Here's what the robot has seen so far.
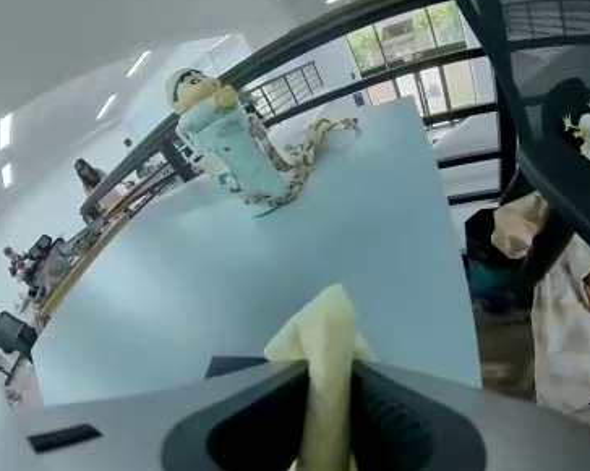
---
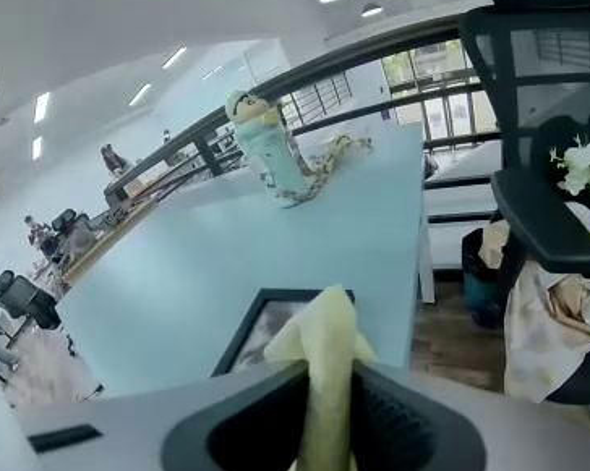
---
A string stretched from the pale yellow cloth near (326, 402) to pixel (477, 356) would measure 0.949 m.
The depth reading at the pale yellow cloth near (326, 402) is 0.083 m.
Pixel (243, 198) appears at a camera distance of 0.634 m.
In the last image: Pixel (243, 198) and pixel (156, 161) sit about 1.350 m from each other.
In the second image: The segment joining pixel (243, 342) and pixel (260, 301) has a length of 0.049 m.
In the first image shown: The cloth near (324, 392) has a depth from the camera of 0.085 m.
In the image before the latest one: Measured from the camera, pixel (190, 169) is 1.209 m away.
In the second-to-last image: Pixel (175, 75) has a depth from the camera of 0.256 m.
